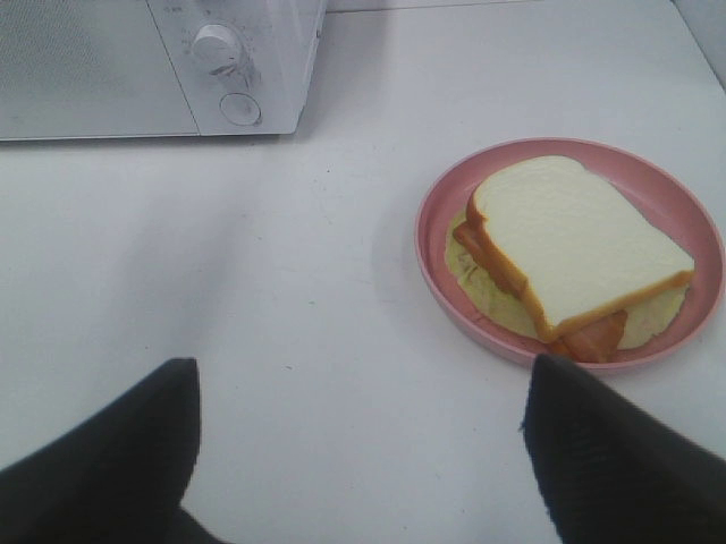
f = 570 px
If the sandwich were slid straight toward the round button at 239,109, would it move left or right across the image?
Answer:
left
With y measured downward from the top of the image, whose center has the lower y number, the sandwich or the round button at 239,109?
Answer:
the round button
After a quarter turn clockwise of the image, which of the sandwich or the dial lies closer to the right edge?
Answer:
the dial
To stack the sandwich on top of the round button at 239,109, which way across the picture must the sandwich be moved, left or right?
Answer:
left
